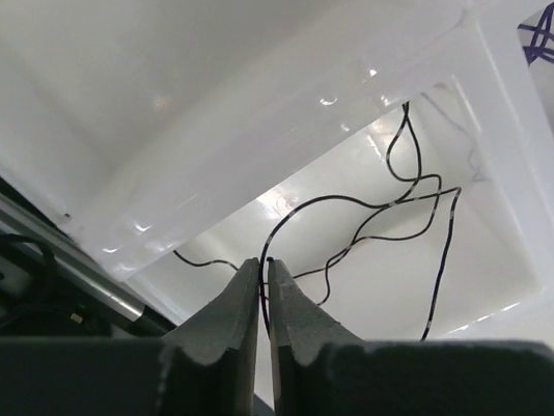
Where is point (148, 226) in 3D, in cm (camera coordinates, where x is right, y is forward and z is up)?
(-4.5, 14.1, -0.7)

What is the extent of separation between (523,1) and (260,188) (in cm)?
8.7

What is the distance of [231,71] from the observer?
18.5 centimetres

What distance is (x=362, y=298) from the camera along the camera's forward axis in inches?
10.33

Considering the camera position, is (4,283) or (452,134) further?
(4,283)

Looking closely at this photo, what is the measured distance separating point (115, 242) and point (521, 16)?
142mm

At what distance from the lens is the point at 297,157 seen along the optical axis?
12.8 centimetres

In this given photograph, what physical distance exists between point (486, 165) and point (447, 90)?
0.031m

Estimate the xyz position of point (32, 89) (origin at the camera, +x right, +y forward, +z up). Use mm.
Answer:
(-111, 183, 54)

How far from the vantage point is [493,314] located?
17.0cm

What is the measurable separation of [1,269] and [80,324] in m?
0.056

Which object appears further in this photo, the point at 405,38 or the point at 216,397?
the point at 405,38

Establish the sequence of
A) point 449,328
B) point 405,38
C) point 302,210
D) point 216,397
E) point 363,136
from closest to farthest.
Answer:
point 216,397 < point 405,38 < point 449,328 < point 363,136 < point 302,210

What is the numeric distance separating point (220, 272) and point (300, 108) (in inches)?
5.82

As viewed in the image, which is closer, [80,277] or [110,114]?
[110,114]

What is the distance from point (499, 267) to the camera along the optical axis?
0.583ft

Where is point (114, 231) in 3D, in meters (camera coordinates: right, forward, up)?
(-0.058, 0.143, -0.009)

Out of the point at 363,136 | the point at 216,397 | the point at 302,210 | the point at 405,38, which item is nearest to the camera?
the point at 216,397

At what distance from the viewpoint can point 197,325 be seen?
85mm

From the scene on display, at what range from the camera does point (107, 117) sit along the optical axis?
0.194 m

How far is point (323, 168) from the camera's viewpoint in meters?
0.214

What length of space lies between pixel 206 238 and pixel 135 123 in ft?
0.245

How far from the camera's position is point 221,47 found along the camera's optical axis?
181mm
